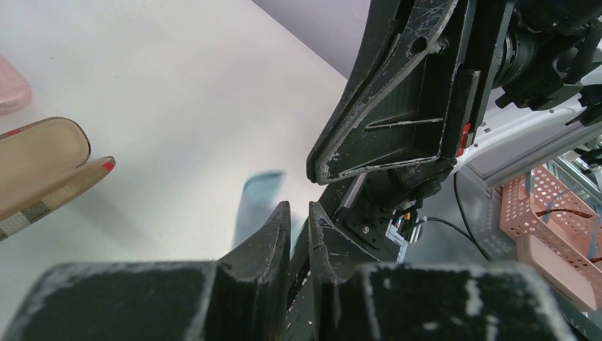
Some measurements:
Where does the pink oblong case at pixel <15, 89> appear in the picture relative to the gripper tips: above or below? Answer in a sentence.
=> In the picture, the pink oblong case at pixel <15, 89> is above the gripper tips.
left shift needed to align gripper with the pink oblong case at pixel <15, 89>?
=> Yes.
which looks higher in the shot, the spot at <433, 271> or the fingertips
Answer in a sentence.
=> In the shot, the fingertips appear higher than the spot at <433, 271>.
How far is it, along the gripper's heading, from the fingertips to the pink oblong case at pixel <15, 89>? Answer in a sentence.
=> Measured along the approach axis, the fingertips are short of the pink oblong case at pixel <15, 89> by 20.5 cm.
